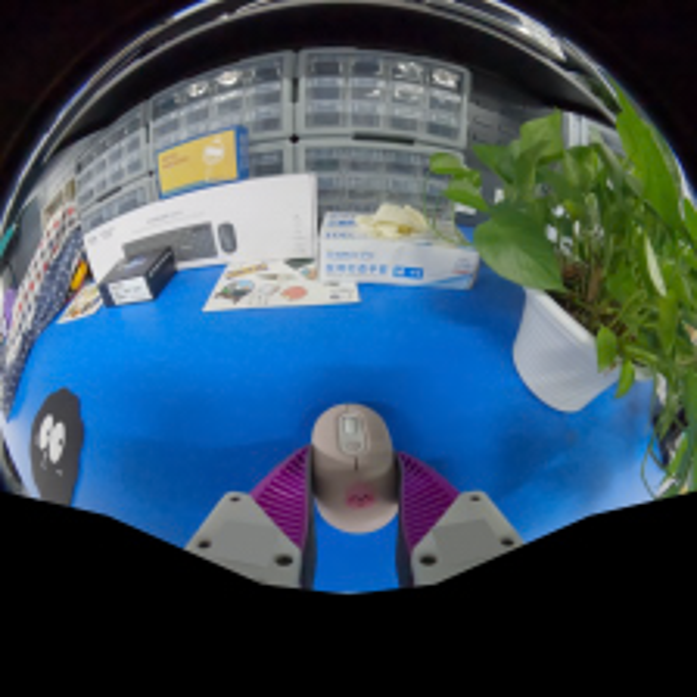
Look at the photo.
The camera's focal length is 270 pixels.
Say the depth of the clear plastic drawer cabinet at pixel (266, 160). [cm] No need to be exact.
35

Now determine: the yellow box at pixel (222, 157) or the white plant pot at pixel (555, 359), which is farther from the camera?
yellow box

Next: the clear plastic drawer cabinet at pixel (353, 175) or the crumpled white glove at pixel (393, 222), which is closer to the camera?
crumpled white glove

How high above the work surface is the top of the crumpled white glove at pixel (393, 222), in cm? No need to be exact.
10

